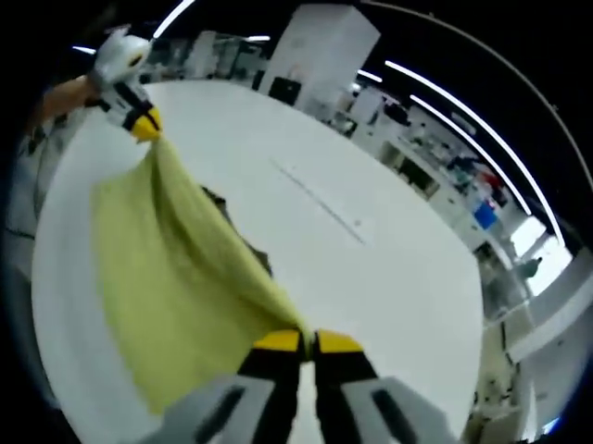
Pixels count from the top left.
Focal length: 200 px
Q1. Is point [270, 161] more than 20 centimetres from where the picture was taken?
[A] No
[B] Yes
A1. B

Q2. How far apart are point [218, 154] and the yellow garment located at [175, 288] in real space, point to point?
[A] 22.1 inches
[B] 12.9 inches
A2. B

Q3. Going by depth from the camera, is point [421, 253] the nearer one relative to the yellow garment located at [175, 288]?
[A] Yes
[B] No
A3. B

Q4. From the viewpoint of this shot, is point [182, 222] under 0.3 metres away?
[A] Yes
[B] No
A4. A

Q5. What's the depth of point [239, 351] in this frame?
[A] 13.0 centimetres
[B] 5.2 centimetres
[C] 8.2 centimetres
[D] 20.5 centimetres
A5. A

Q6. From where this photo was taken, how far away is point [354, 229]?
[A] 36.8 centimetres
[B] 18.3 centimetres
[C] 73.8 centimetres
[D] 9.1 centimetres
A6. A

